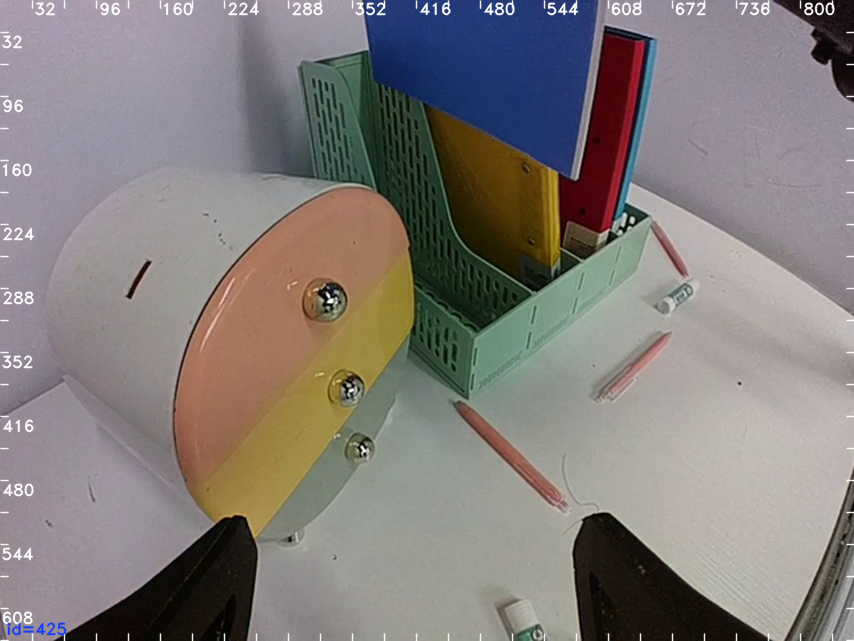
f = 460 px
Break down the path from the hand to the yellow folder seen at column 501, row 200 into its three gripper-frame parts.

8.1 cm right, 0.6 cm up, 35.7 cm forward.

